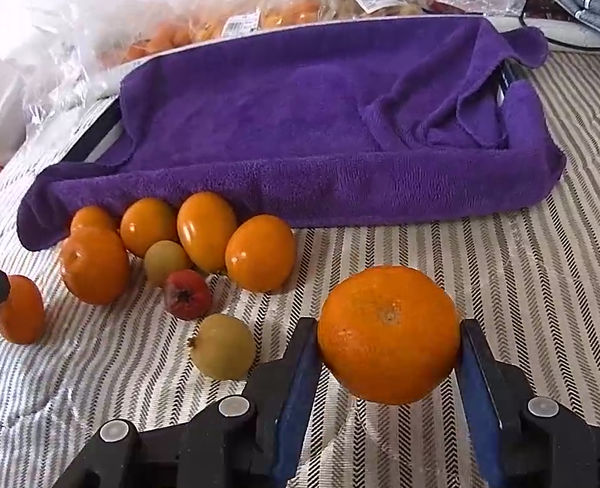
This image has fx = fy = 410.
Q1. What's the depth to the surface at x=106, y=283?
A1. It's roughly 8.0 inches from the lens.

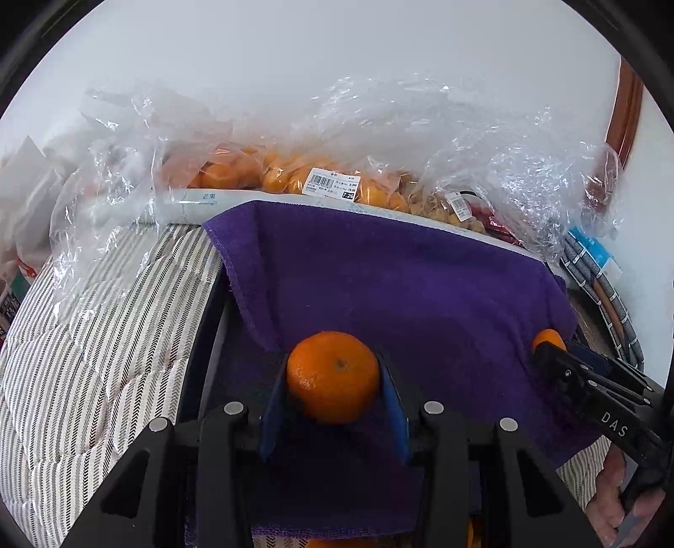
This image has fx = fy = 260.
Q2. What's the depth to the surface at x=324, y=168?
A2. It's roughly 10.7 inches from the lens.

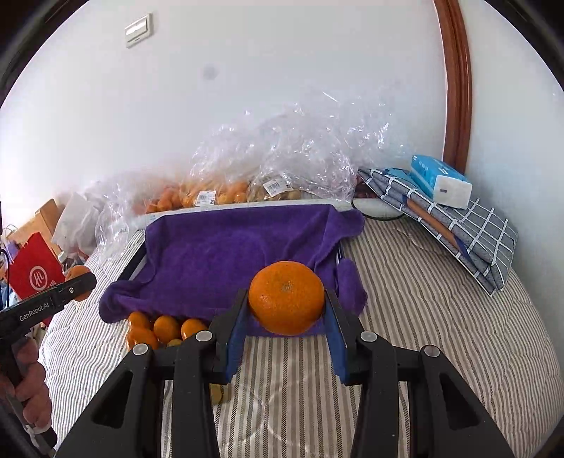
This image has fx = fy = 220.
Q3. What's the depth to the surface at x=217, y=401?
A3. It's roughly 6.2 inches from the lens.

